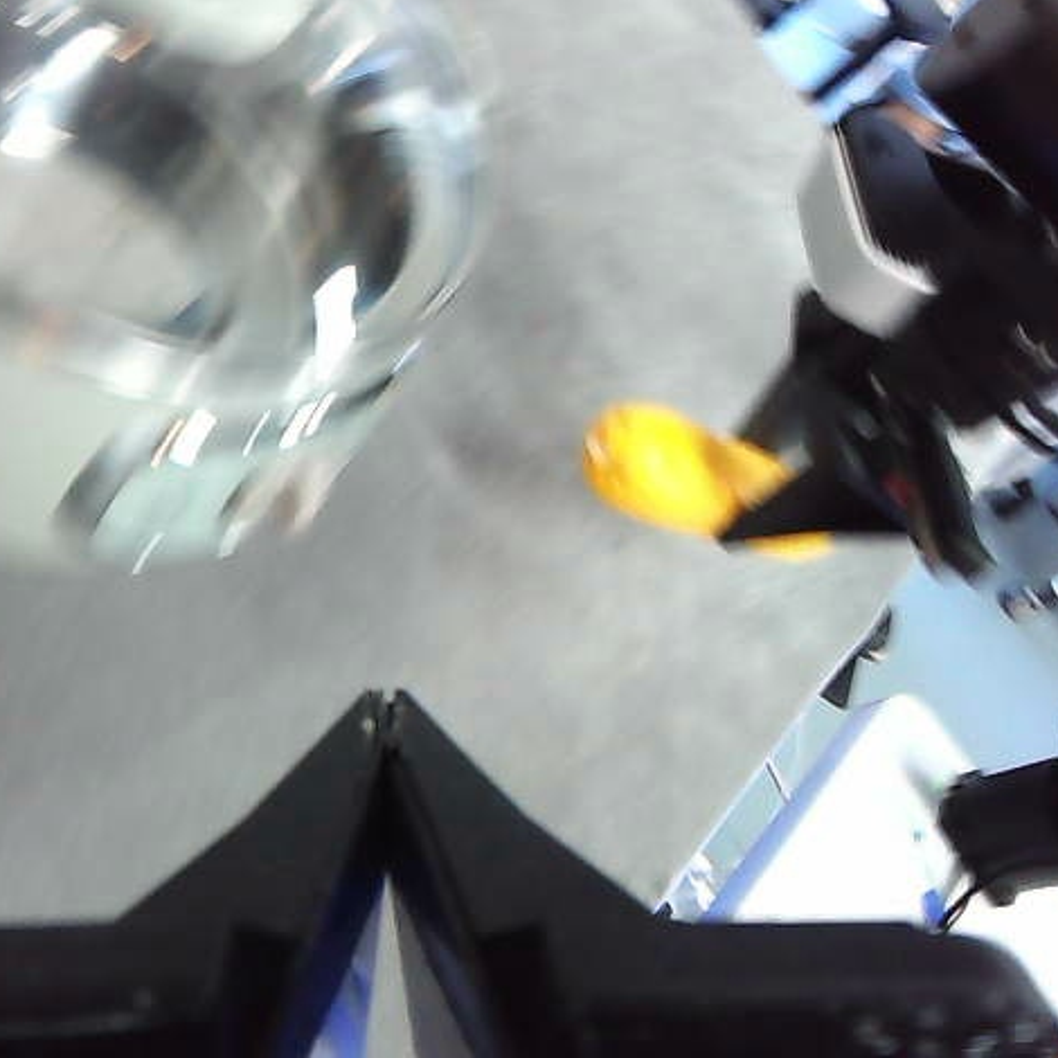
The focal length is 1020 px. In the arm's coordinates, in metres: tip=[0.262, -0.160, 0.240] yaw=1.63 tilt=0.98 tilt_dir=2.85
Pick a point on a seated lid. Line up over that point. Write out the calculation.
Seated lid: at (131, 192)
Where the gripper would land: (27, 964)
Gap right in the image ≈ -0.014 m, after correcting for the viewing angle (in raw pixels, the point is right of the landing spot)
Gap up in the image ≈ 0.304 m
Image right, in the arm's axes = (cos(yaw), sin(yaw)) = (cos(1.63), sin(1.63)) = (-0.059, 0.998)
Image up, in the arm's axes = (-sin(yaw), cos(yaw)) = (-0.998, -0.059)
Move = gap right × image right + gap up × image up = -0.014 × (-0.059, 0.998) + 0.304 × (-0.998, -0.059) = (-0.303, -0.032) m
Goal = tip + move = (0.262, -0.160) + (-0.303, -0.032) = (-0.041, -0.192) m
Length of the move = √((-0.303)² + (-0.032)²) = 0.305 m
Already lined up (within 0.02 m)? 0.305 ≥ 0.02, so no
